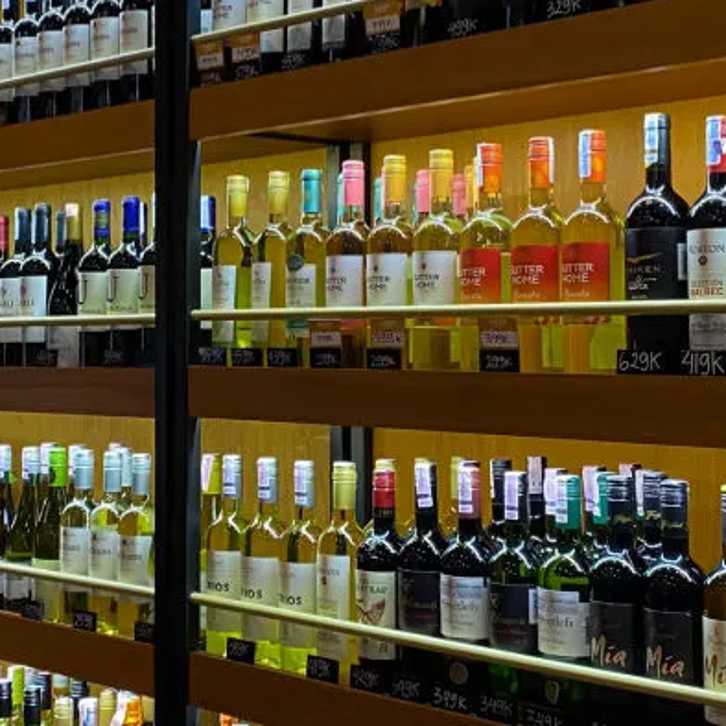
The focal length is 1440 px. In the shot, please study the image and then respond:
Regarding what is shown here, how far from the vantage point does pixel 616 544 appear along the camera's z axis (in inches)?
80.4

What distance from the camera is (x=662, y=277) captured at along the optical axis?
1.89 meters

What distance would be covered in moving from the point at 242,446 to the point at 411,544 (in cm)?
80

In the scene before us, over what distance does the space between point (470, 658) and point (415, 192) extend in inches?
28.6

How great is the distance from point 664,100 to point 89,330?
3.75 ft

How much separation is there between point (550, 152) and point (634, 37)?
257 mm

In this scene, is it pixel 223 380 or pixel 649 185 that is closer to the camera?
pixel 649 185

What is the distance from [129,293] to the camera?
8.48ft

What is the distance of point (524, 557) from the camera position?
7.01 feet

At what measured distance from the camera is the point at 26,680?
2984 mm

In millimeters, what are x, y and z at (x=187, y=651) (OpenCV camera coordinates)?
(-295, 481, 2426)

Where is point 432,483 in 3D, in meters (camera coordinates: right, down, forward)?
(0.10, 0.18, 2.23)

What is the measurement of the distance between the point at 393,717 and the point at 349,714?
9cm

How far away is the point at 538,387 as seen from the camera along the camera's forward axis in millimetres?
1943

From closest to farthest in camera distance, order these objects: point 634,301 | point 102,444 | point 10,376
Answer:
point 634,301 < point 10,376 < point 102,444

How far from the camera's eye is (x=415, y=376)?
6.82ft

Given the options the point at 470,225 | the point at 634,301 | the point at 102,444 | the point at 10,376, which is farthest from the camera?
the point at 102,444

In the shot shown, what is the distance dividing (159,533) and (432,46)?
3.14 ft

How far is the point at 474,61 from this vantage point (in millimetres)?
2005

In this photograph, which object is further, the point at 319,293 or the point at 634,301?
the point at 319,293

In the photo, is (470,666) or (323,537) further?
(323,537)

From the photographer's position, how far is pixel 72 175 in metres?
3.07

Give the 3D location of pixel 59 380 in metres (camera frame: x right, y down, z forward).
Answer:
(-0.57, 0.03, 2.66)
